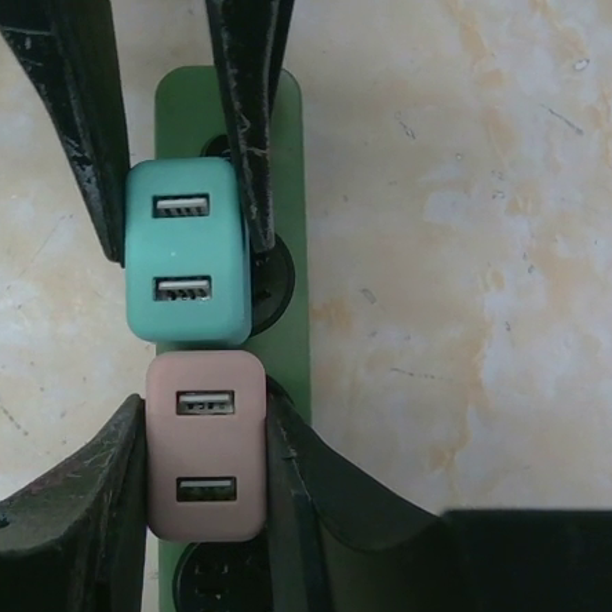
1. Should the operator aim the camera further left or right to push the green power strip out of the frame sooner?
right
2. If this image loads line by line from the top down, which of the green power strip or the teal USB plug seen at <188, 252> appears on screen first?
the green power strip
